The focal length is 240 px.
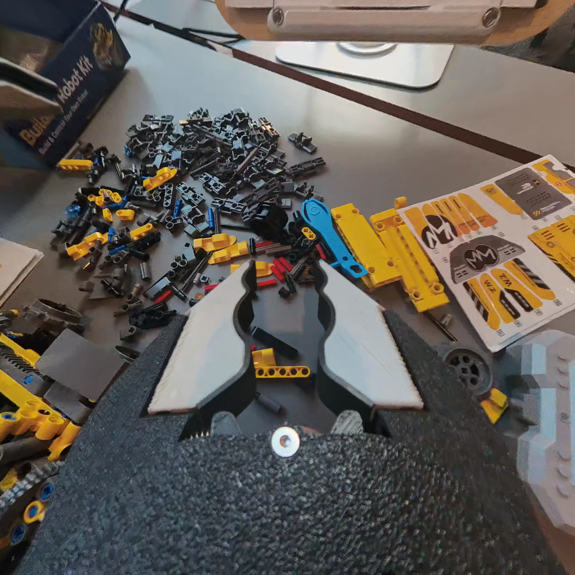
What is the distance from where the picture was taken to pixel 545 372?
0.140 m

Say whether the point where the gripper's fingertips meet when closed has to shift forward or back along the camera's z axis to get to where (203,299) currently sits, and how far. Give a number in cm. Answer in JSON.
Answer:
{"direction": "back", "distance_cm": 5.1}

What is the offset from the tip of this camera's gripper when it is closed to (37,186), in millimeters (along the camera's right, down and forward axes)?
(-285, -101, 122)

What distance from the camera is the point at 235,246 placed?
0.732 ft

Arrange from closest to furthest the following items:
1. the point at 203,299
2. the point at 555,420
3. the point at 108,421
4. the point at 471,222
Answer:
the point at 108,421
the point at 203,299
the point at 555,420
the point at 471,222

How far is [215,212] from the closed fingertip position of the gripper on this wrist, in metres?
0.126

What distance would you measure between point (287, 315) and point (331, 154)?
0.188m

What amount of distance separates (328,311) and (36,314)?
20.6cm

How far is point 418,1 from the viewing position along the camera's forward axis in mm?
219

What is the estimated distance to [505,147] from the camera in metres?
0.252

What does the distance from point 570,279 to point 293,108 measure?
12.83 inches

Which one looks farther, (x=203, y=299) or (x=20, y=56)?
(x=20, y=56)

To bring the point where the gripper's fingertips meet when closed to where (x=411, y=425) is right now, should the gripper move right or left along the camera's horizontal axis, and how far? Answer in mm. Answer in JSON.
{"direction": "right", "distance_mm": 30}

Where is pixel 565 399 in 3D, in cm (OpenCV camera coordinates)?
(15.4, 6.2, 13.3)

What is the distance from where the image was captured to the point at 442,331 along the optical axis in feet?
0.603

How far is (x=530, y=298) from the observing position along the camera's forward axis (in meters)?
0.188

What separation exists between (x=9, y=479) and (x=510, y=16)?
0.490 metres

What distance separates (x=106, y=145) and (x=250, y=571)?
40.1 cm

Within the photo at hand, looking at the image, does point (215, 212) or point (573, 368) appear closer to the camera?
point (573, 368)

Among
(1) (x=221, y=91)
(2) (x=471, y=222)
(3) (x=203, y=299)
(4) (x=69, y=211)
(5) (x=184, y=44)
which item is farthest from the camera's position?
(5) (x=184, y=44)

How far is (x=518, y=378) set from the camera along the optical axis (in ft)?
0.502

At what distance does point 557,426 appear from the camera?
0.129m

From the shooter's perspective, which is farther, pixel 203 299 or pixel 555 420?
pixel 555 420

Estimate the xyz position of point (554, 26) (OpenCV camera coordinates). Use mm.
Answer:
(1571, -1534, 1420)

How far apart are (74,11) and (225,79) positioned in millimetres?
175

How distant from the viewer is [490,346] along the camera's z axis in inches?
6.76

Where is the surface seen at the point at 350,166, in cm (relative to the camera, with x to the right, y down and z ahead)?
(6.7, -12.8, 25.6)
